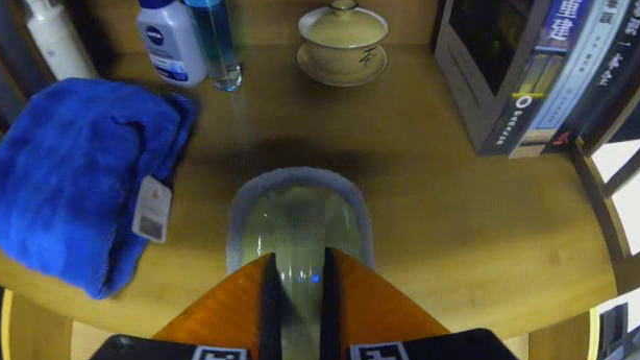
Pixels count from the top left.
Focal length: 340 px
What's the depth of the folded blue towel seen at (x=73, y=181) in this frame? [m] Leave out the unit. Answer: 0.179
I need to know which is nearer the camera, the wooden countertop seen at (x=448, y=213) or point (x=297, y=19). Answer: wooden countertop seen at (x=448, y=213)
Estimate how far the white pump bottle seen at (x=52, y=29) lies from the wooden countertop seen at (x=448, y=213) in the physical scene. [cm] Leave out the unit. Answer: 40.0
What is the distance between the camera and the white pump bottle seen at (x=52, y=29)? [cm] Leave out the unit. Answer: 22.0
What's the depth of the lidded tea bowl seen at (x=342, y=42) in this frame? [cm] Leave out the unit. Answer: 27.4
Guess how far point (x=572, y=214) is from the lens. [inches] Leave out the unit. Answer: 9.2
